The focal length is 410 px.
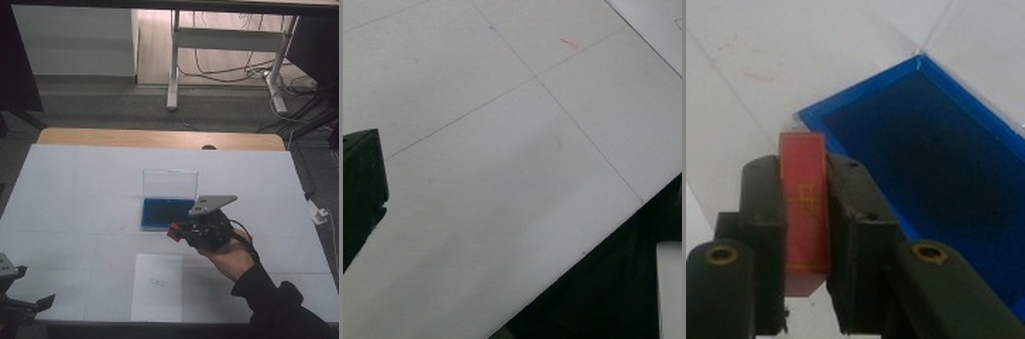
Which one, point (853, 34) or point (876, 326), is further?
point (853, 34)

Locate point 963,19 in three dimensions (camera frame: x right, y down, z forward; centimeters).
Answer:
(6.9, -9.9, 29.2)

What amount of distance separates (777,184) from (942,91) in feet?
0.526

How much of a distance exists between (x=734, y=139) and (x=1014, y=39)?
0.615ft

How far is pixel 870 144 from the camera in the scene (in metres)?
0.207

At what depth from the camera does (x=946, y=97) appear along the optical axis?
230mm

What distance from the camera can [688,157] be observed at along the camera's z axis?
208 mm

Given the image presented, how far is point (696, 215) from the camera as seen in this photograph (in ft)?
0.625

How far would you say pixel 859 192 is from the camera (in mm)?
87

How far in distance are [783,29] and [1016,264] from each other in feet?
0.634

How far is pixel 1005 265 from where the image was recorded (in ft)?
0.596

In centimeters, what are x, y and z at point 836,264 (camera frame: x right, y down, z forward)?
(-0.4, 1.9, 8.3)

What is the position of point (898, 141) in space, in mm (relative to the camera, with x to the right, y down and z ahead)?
(20, -14, 210)

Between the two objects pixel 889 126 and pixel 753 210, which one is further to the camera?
pixel 889 126

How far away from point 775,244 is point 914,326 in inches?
1.07

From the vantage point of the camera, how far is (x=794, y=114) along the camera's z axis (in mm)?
213

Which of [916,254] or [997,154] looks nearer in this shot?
[916,254]

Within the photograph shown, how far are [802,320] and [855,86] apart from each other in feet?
0.404

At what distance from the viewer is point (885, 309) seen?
0.078 meters

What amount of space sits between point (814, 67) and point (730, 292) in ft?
0.695

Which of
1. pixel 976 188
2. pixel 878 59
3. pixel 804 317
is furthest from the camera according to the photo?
pixel 878 59

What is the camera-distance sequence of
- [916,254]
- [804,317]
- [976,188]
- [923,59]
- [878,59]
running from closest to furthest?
[916,254] → [804,317] → [976,188] → [923,59] → [878,59]

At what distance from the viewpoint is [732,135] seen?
220 mm
